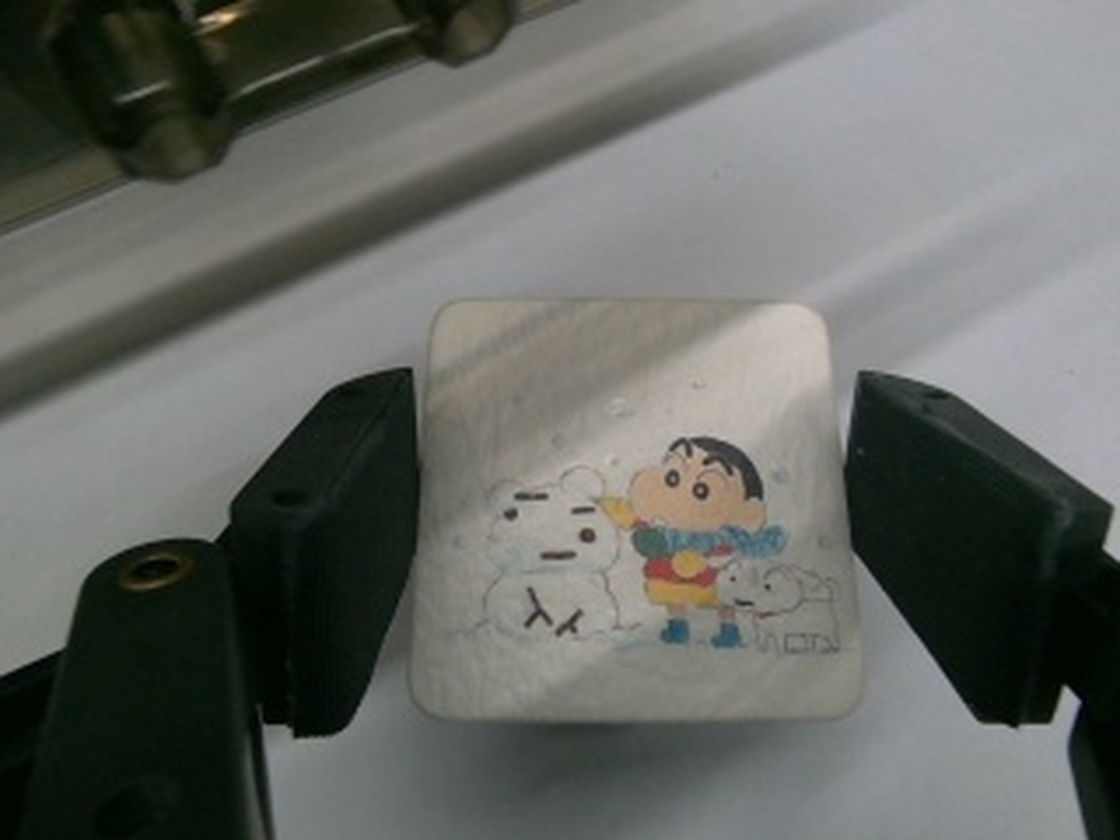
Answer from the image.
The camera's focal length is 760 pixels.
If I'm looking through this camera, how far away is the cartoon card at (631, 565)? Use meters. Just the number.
0.091
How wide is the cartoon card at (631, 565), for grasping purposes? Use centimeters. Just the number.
5.3
